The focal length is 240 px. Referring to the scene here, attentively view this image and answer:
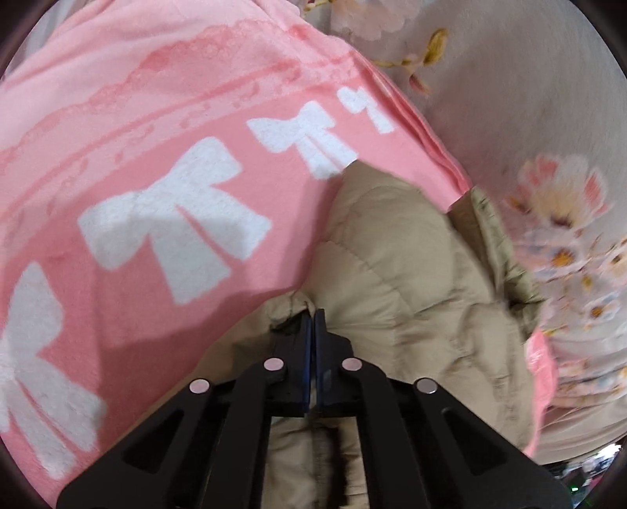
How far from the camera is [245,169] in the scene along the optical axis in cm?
16.2

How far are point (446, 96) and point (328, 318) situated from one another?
1.200 feet

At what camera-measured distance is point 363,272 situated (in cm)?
13.4

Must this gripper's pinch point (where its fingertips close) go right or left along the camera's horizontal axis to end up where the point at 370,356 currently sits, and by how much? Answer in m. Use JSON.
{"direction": "right", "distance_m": 0.030}

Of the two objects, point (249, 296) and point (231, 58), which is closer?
point (249, 296)

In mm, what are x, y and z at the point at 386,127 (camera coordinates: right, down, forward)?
(103, -176, 290)

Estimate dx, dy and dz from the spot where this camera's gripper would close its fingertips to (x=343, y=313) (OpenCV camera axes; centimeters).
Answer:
(1.7, -0.4, -0.8)

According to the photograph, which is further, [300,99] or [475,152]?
[475,152]

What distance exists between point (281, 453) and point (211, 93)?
262 mm

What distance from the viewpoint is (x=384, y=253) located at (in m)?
0.142

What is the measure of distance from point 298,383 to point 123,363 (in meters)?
0.087

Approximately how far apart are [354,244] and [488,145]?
0.328m

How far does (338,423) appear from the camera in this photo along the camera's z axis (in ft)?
0.284

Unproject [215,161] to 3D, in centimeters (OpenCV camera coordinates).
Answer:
(-6.8, -6.5, 15.0)

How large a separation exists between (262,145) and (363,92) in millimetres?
222

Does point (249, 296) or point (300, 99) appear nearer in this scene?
point (249, 296)

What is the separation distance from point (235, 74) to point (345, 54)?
8.58 inches

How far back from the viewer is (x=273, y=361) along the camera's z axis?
0.076m

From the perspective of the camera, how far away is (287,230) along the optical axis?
0.168m

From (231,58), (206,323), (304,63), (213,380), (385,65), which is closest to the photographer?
(213,380)

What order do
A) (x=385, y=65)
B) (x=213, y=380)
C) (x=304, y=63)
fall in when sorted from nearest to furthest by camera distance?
(x=213, y=380)
(x=304, y=63)
(x=385, y=65)

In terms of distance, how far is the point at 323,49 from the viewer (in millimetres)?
260

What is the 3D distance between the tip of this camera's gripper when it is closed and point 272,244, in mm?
56

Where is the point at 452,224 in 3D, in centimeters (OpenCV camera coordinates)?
(15.8, -3.4, 23.9)

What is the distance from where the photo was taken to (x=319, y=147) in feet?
0.720

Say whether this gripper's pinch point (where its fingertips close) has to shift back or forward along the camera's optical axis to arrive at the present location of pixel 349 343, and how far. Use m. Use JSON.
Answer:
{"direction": "back", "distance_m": 0.041}

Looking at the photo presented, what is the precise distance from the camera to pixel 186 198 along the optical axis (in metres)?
0.129
